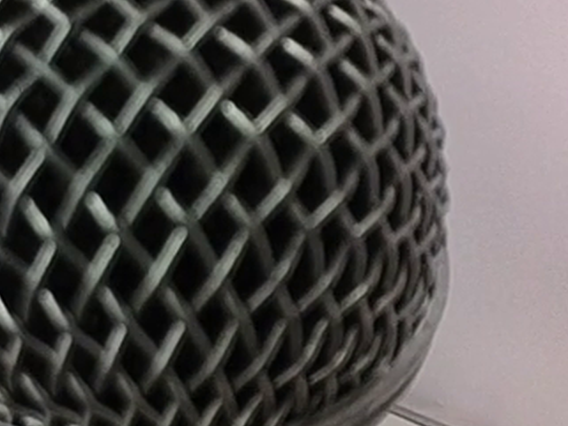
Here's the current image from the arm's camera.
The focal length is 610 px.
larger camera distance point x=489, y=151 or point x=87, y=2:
Point x=489, y=151
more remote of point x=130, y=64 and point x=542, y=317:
Point x=542, y=317
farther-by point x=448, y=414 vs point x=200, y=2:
65.6 cm
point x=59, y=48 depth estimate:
4.2 cm
